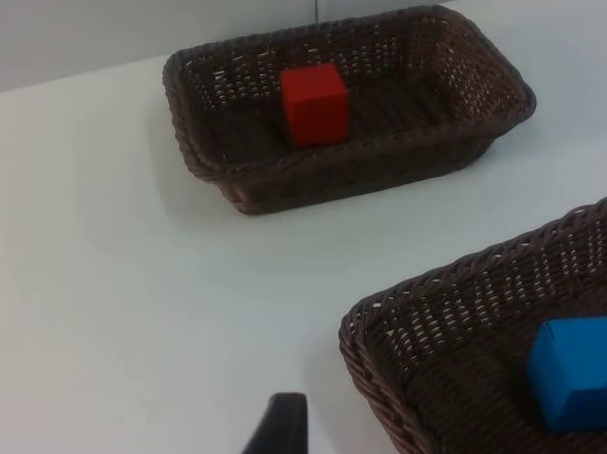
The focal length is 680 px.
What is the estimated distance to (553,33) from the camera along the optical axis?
75.9cm

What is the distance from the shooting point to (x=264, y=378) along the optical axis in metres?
0.463

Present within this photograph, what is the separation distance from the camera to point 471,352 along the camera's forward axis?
45.9 cm

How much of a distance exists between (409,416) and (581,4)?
2.037 feet

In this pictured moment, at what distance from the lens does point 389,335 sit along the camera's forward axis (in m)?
0.439

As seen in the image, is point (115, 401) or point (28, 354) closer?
point (115, 401)

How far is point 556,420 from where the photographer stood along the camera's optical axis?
0.407 metres

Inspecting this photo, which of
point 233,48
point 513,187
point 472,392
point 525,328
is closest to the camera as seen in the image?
point 472,392

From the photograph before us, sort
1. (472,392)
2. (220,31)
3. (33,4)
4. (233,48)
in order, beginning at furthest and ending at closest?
(220,31) → (33,4) → (233,48) → (472,392)

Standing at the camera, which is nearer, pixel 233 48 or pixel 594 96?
pixel 233 48

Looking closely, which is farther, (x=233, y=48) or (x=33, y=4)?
(x=33, y=4)

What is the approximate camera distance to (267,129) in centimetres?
63.2

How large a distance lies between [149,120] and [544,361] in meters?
0.439

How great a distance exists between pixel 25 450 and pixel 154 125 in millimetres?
341

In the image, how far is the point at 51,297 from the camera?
522 millimetres

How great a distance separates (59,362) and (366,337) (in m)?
0.222

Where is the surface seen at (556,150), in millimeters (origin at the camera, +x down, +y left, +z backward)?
(-69, -229, -620)

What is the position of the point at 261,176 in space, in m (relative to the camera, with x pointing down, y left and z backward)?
(-0.038, 0.031, -0.509)

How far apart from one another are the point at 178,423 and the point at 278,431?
36.8 centimetres

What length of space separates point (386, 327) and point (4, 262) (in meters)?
0.317

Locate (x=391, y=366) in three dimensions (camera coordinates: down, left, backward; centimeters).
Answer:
(9.2, -5.8, -44.2)

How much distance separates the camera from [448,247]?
21.33 inches

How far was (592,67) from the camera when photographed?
2.329ft
